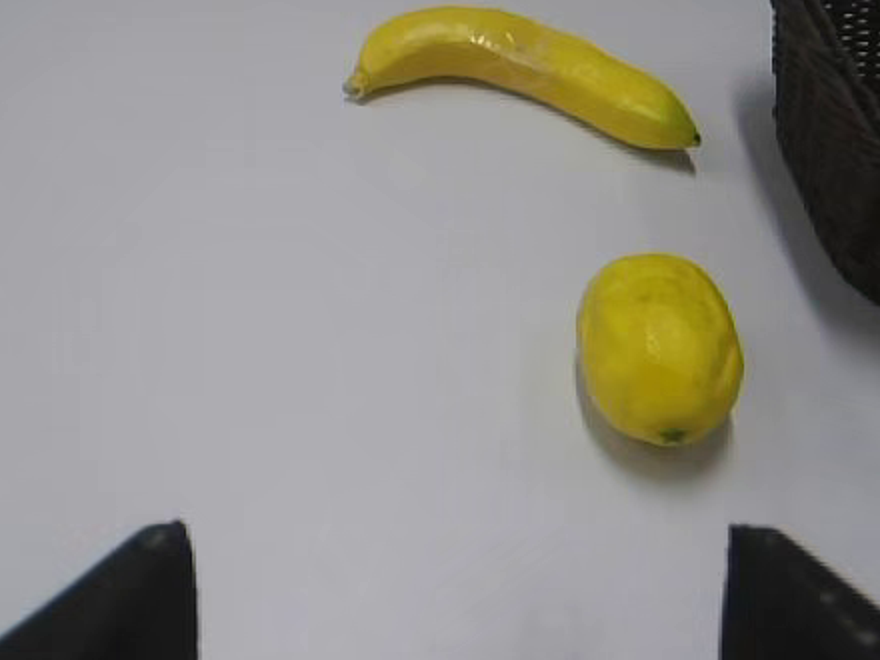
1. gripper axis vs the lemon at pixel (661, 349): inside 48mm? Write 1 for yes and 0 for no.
0
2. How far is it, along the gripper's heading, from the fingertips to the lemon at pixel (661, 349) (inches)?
8.4
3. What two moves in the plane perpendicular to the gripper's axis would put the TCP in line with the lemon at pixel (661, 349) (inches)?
right 2.9, down 2.1
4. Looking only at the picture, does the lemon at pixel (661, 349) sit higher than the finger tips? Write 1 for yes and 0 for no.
1
